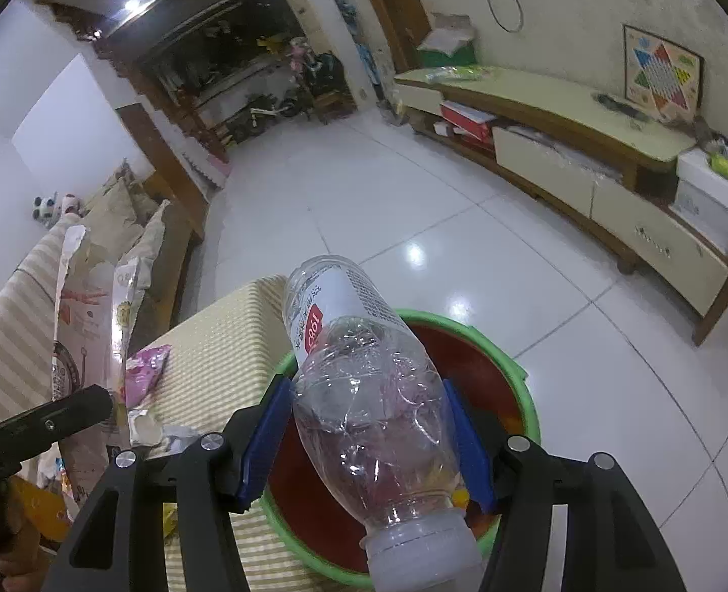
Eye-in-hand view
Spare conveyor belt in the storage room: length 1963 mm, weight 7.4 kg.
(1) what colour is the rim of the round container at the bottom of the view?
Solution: Green
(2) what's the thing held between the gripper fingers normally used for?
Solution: It's normally used for holding a drink or other liquid.
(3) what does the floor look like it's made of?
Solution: Glossy tiles
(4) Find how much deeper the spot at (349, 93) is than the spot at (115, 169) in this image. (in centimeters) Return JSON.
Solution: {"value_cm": 114.0}
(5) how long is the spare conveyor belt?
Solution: The spare conveyor belt is 1963 mm long.
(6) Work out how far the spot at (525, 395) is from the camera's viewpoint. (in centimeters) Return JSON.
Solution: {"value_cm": 20.8}
